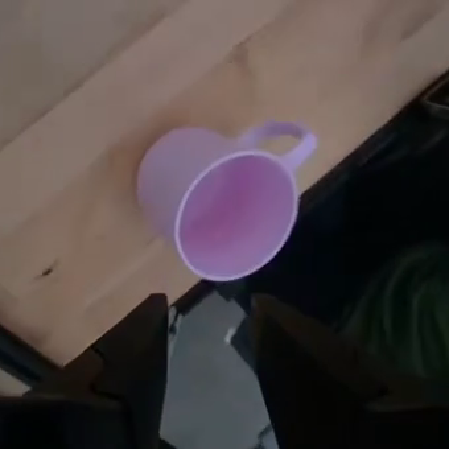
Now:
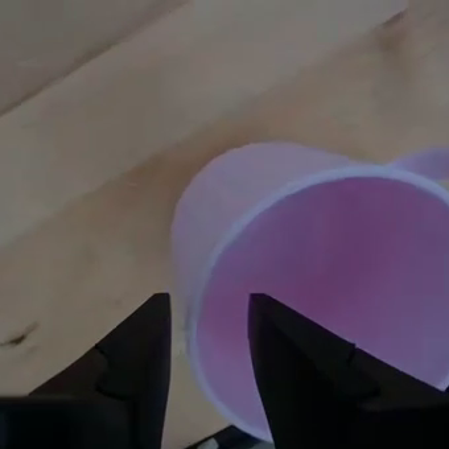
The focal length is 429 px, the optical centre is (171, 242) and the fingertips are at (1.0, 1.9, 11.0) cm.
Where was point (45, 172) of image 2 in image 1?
[53, 163]
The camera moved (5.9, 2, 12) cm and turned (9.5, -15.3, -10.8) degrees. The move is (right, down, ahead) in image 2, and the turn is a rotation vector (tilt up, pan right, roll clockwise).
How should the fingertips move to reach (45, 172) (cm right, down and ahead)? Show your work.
In image 1: (53, 163)
Lens distortion: small
With the camera's turn undone = (53, 163) rotated by (-9.5, 15.3, 10.8) degrees = (180, 227)
Shift in x = 180 - 45 = 135 px
Pixels from centre = 180 - 171 = 9 px
Depth = (focal length × move right - pixels from centre × move ahead) / shift = (429 × 5.9 - 9 × 12) / 135 = (2531.1 - 108) / 135 = 2423.1 / 135 = 17.9 cm
Right of the camera = (x - centre x) × depth / focal length = (45 - 171) × 17.9 / 429 = -5.3 cm
Down from the camera = (y - centre y) × depth / focal length = (172 - 242) × 17.9 / 429 = -2.9 cm
Offset = (right, down, depth) - fingertips = (-5.3, -2.9, 17.9) - (1.0, 1.9, 11.0) = (-6.3, -4.8, 6.9) cm
Is that point where the fingertips would close? no
